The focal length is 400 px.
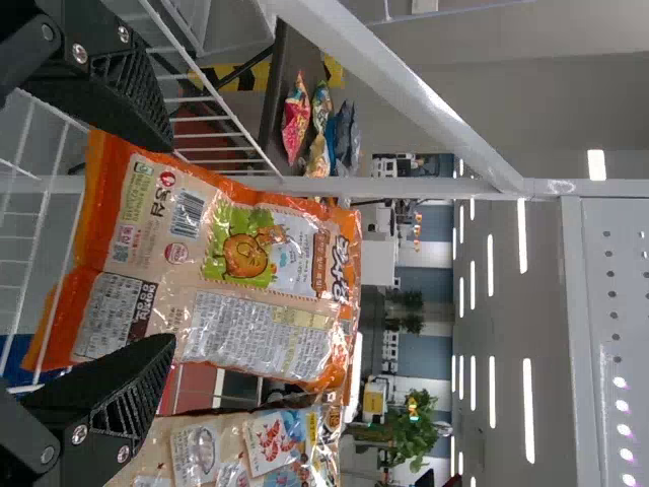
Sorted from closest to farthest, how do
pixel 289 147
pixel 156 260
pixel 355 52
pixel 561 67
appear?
pixel 355 52 < pixel 156 260 < pixel 289 147 < pixel 561 67

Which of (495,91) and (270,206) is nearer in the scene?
(270,206)

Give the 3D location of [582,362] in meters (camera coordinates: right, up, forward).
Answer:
(0.190, -0.091, 0.297)

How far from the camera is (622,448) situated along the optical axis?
0.921 feet

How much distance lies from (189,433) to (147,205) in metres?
0.15

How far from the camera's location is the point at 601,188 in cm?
32.6

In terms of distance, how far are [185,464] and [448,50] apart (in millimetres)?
1851

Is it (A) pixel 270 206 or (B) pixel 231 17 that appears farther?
(B) pixel 231 17

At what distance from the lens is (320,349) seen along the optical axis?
0.31m

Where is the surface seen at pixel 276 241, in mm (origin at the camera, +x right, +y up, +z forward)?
(-39, -1, 294)

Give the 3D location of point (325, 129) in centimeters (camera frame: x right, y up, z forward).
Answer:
(-1.6, 43.1, 153.8)

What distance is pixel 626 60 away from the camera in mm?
1585

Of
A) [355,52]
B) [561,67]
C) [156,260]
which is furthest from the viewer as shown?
[561,67]

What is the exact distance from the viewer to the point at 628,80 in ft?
5.53

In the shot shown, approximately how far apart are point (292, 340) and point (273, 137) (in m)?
0.92

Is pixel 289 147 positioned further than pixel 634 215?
Yes

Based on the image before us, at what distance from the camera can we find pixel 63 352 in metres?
0.24

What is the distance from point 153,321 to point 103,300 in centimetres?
3.2

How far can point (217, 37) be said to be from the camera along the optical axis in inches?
79.31

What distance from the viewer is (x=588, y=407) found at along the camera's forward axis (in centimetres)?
28.9

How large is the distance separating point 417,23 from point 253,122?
88.6 cm

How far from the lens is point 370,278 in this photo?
5.11 m

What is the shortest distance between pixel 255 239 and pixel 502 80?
1.85 metres
